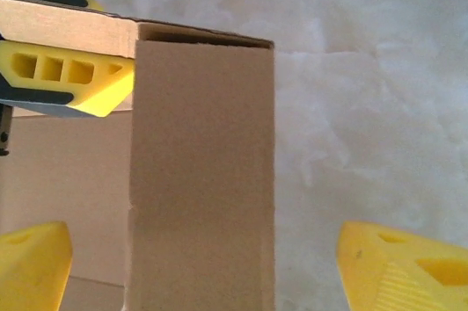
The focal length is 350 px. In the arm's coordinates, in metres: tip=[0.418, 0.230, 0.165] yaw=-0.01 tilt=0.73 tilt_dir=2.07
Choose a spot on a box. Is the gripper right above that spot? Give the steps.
Box: pixel (160, 185)
Spot straight below the gripper: (204, 238)
Gap right in the image ~ -0.005 m
Gap up in the image ~ 0.015 m
Image right, in the arm's axes = (cos(yaw), sin(yaw)) = (cos(-0.01), sin(-0.01)) = (1.000, -0.010)
Image up, in the arm's axes = (-sin(yaw), cos(yaw)) = (0.010, 1.000)
Move = gap right * image right + gap up * image up = -0.005 * (1.000, -0.010) + 0.015 * (0.010, 1.000) = (-0.005, 0.015) m
New position = tip + move = (0.418, 0.230) + (-0.005, 0.015) = (0.413, 0.245) m
Distance to move = sqrt((-0.005)**2 + 0.015**2) = 0.016 m
Lined up (within 0.02 m)? 0.016 < 0.02, so yes
